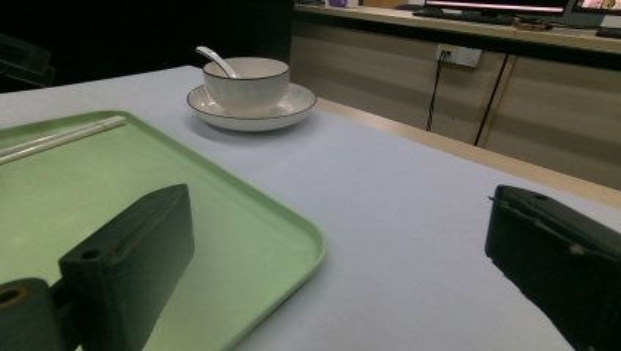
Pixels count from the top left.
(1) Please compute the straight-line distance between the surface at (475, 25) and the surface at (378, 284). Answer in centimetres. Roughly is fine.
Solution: About 135 centimetres.
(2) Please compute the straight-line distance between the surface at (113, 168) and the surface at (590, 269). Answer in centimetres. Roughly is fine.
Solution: About 36 centimetres.
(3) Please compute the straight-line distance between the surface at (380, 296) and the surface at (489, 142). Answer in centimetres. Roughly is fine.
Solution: About 147 centimetres.
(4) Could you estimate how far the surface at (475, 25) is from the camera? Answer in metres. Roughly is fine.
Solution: The depth is 1.23 metres.
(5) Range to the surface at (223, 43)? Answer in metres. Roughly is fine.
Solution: It's 1.01 metres away.
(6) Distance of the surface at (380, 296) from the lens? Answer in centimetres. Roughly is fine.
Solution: That's 21 centimetres.
